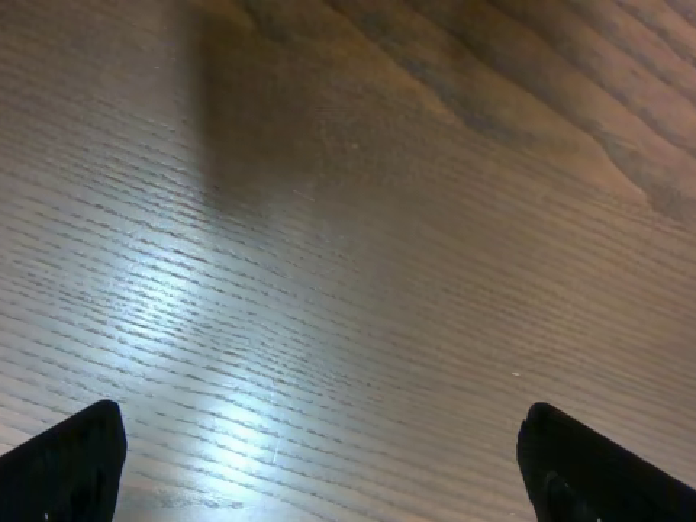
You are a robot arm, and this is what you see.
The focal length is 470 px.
How far is the spot at pixel 512,338 from me, looking through this camera in centimetres? Answer in JSON.
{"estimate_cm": 20.1}
Let me know the depth of the spot at pixel 3,440. I need it in centimetres. Answer in JSON.
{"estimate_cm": 17.8}
camera to the spot at pixel 331,450 distance pls
I need it in centimetres. Answer in JSON.
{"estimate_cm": 20.4}
What distance is the spot at pixel 57,179 from the camera at in centimetres? Answer in JSON.
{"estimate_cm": 15.2}
I'm wondering how far the spot at pixel 337,264 is from the spot at pixel 57,179. I need it in centimetres. Answer in JSON.
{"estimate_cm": 10.2}
Report the depth value at the spot at pixel 134,79. I need it in centimetres. Answer in JSON.
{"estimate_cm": 14.7}
